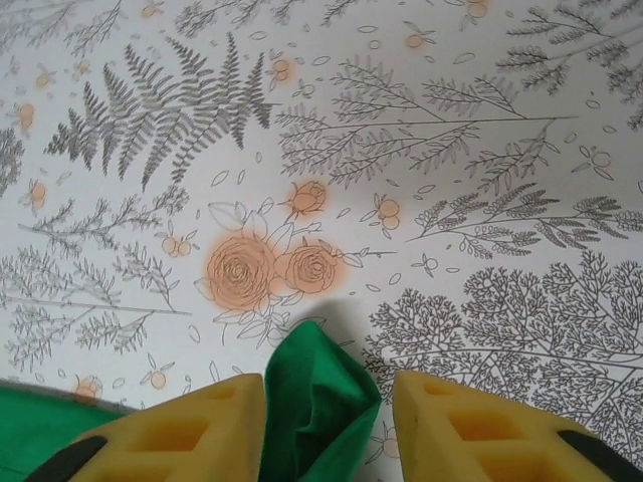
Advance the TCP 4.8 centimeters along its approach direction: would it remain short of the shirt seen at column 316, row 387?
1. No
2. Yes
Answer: 2
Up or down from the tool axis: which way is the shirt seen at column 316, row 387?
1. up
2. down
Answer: 2
